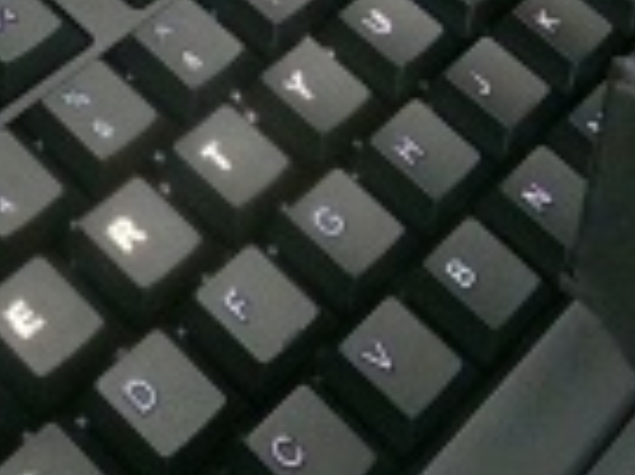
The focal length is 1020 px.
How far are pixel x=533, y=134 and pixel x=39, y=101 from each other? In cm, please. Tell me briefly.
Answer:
Going straight from pixel x=533, y=134 to pixel x=39, y=101 covers 7.9 centimeters.
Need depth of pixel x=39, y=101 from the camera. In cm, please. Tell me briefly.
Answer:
The camera sees pixel x=39, y=101 at a depth of 15.0 centimeters.
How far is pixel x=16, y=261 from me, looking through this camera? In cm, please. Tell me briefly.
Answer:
The depth of pixel x=16, y=261 is 14.1 centimeters.
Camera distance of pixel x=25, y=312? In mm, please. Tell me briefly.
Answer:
From the viewpoint of this photo, pixel x=25, y=312 is 135 millimeters away.
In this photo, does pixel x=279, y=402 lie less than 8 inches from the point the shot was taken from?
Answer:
Yes.
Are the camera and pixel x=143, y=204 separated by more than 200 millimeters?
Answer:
No.
